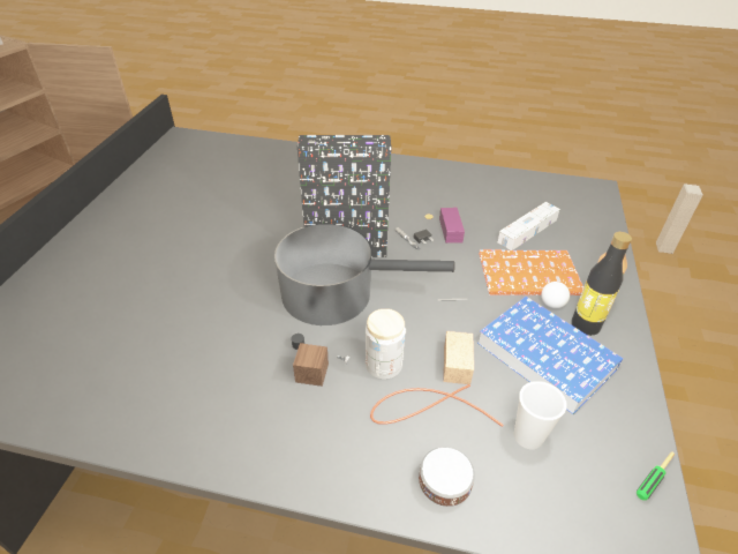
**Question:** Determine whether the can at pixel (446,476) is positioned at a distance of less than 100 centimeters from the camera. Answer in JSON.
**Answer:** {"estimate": true}

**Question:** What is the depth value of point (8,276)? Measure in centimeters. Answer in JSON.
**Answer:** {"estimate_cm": 119.0}

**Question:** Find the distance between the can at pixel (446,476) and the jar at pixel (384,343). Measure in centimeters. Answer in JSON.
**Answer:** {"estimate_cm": 23.7}

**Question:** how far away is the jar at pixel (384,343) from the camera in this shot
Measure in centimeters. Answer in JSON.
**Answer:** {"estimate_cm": 92.6}

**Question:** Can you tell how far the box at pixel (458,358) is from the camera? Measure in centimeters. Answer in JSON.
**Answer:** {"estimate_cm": 98.0}

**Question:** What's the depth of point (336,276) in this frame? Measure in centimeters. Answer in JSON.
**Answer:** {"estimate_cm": 120.3}

